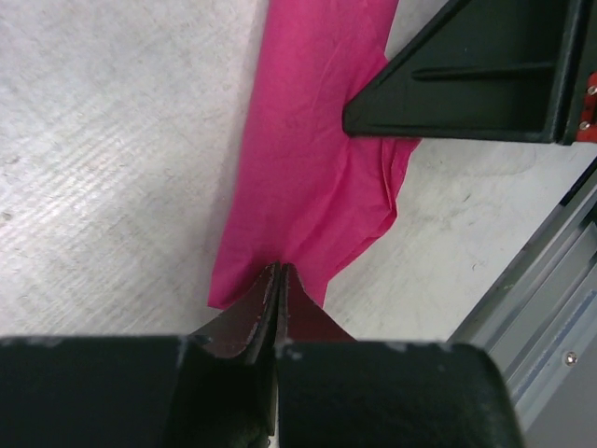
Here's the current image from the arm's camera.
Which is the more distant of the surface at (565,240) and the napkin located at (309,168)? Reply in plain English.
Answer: The more distant is the surface at (565,240).
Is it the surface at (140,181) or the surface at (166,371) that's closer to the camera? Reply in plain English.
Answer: The surface at (166,371) sits closer.
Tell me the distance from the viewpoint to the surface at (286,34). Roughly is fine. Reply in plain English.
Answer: It's roughly 0.15 metres from the lens.
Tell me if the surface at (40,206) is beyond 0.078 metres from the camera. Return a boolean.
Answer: True
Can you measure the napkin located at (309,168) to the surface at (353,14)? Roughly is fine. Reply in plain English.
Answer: 0.07 metres
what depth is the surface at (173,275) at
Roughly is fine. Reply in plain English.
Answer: About 0.15 metres from the camera.
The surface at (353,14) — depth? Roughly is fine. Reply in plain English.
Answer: About 0.16 metres from the camera.
